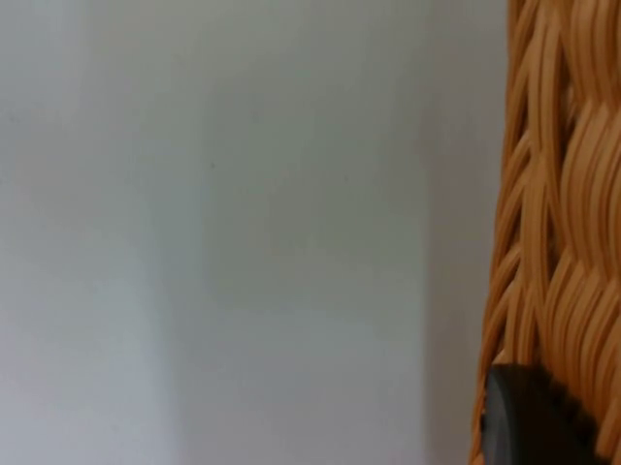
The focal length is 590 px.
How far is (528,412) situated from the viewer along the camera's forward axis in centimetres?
11.9

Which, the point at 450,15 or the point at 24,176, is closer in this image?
the point at 24,176

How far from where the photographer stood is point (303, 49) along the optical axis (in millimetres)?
191

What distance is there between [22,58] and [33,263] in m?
0.056

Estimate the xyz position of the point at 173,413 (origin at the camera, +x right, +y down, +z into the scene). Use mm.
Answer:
(-45, 55, 192)

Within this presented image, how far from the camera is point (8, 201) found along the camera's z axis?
0.540 feet

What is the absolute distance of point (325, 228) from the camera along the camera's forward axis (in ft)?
0.667

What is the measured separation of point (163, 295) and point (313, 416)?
71 millimetres

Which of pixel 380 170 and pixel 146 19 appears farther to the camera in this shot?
pixel 380 170

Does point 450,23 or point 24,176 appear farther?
point 450,23

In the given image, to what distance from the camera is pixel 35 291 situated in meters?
0.170

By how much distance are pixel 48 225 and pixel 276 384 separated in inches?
3.52

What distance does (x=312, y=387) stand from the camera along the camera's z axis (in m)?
0.211

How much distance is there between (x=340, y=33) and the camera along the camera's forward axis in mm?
195

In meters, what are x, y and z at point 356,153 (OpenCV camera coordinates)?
(0.014, -0.031, 0.203)

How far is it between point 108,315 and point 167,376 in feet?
0.090

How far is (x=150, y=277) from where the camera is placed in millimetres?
183

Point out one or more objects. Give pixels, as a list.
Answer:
- woven wall (563, 222)
